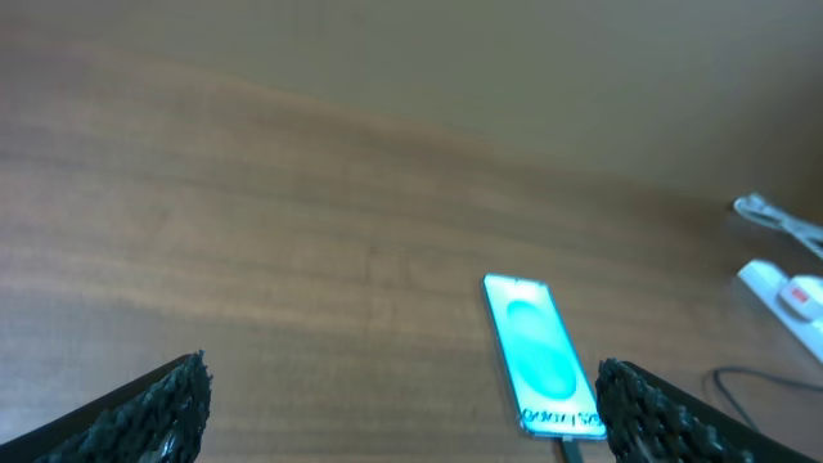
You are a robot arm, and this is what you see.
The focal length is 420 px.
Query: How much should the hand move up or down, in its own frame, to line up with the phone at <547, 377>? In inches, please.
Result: 6.6 inches down.
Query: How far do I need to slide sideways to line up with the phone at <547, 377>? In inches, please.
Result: 4.1 inches right.
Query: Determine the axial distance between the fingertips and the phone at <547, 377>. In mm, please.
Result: Roughly 166 millimetres.
